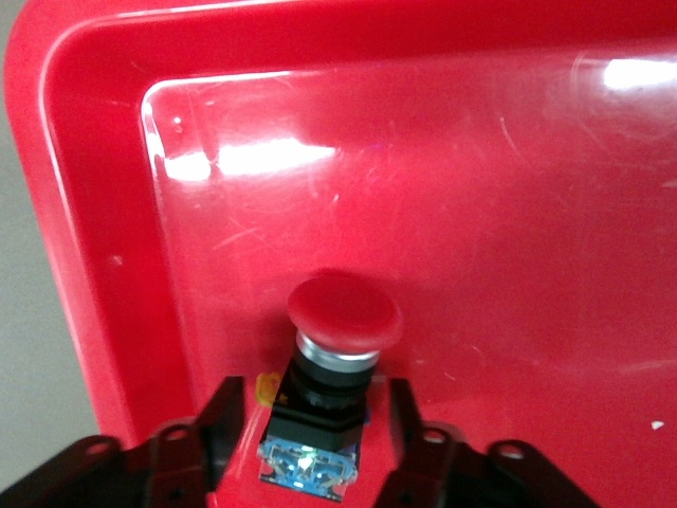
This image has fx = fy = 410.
Operator: How far is the point at (591,417) from me, looking through this camera? Tell me briefly.
Robot: I'd estimate 6.3 inches.
Operator: Which is nearest the camera out of the point at (517,322) and the point at (442,460)? Tell me briefly.
Robot: The point at (442,460) is closer.
Operator: how far away is the point at (432,143) from the camera in this shot
Tell me briefly.
Robot: The point at (432,143) sits about 5.3 inches away.
Operator: What's the distance to the point at (47,82) from the camera position? Tell me briefly.
Robot: It's about 4.5 inches away.
Operator: I want to know how far the point at (517,322) is from the point at (189,262). Tell me briefly.
Robot: Estimated: 4.9 inches.
